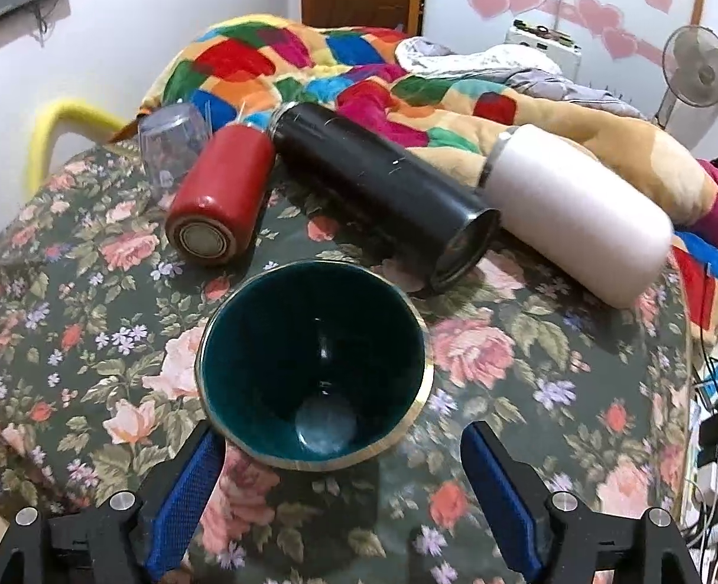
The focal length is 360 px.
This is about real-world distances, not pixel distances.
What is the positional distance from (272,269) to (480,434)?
3.41 inches

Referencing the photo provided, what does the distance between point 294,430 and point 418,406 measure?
0.260 feet

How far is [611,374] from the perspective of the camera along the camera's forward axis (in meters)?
0.195

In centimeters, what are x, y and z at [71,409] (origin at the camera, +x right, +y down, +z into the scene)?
(-18.4, 6.9, 17.1)

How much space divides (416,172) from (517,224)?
0.081 metres

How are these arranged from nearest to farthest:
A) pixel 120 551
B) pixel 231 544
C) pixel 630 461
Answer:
pixel 120 551 → pixel 231 544 → pixel 630 461

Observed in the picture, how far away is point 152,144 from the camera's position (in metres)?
0.248

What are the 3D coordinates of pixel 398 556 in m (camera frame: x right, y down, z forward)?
(0.020, 0.120, 0.136)

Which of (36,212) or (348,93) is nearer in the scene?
(36,212)

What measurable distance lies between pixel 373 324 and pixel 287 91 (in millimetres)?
678

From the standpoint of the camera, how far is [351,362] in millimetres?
152

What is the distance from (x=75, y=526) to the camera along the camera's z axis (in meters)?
0.052

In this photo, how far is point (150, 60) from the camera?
119.1 cm

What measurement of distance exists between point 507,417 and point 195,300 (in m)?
0.204

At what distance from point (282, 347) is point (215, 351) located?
1.41 inches

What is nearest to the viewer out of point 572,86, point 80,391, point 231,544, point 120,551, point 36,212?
point 120,551

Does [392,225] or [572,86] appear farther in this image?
[572,86]

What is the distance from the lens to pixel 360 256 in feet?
0.813

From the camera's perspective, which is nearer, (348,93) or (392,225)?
(392,225)

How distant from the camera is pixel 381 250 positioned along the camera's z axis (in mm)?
251

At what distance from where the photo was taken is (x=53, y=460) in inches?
5.87

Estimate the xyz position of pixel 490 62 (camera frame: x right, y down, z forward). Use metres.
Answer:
(0.327, -0.575, 0.733)

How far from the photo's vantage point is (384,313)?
0.417 feet
